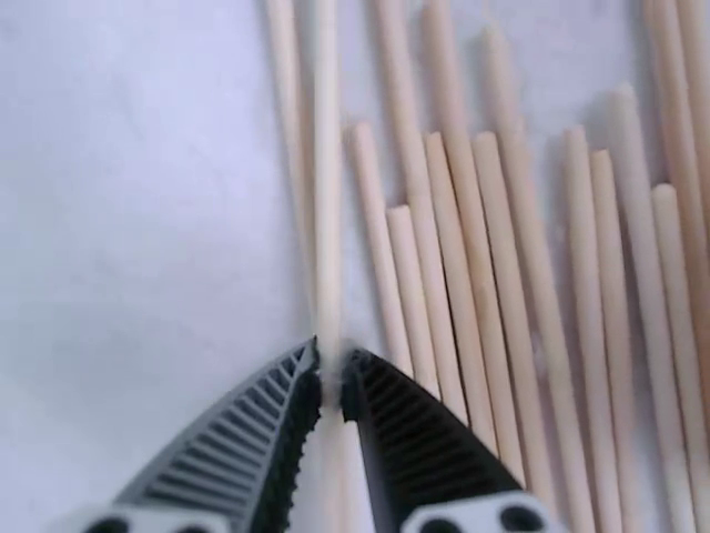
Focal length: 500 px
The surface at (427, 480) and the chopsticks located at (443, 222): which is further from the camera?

The chopsticks located at (443, 222)

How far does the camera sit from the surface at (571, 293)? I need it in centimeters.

12.5 cm

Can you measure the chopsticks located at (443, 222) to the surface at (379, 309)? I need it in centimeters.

2.7 cm

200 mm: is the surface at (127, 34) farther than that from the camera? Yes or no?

No

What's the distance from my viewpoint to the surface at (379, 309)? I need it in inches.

5.1 in

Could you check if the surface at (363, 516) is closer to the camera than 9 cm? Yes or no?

No

